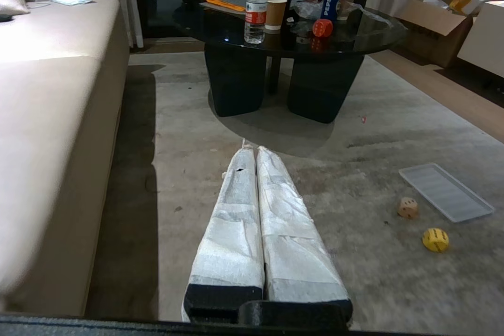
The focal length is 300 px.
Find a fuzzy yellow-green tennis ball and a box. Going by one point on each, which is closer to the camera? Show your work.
Fuzzy yellow-green tennis ball: pixel (436, 239), depth ~ 87.8 cm
Box: pixel (437, 27), depth ~ 198.1 cm
Compare the depths: 87.8 < 198.1
Answer: fuzzy yellow-green tennis ball
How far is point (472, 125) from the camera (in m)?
1.48
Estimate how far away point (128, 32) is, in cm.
205.7
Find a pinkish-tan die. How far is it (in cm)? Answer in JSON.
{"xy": [409, 206], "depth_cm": 97.8}
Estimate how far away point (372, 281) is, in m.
0.83
